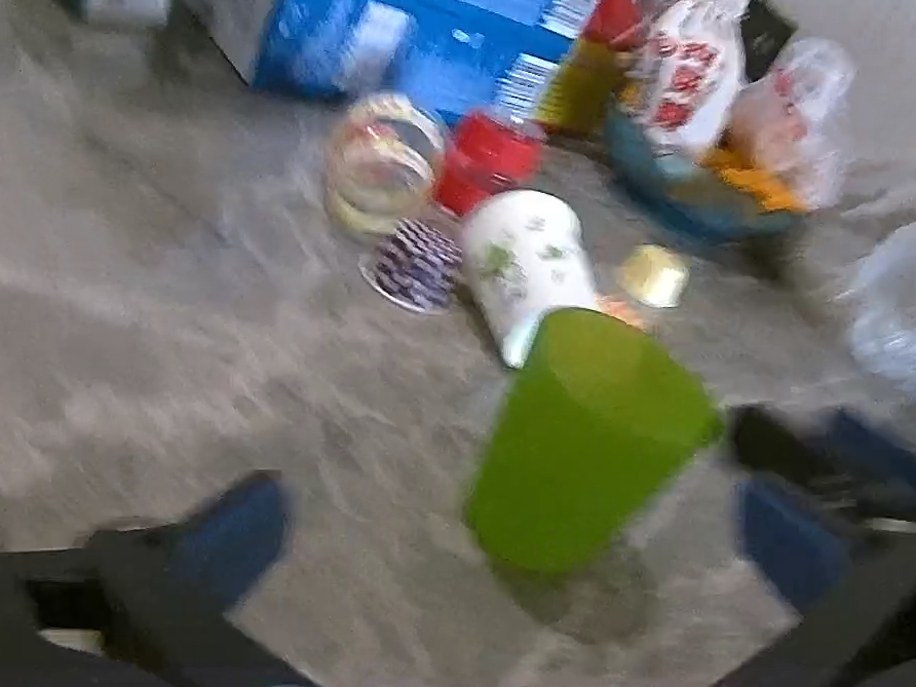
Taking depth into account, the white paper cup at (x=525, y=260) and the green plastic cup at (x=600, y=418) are 162 mm apart.
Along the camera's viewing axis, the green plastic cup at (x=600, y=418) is 233 mm out.
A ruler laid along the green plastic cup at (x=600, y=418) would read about 97 mm.
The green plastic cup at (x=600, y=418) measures 60 mm across.
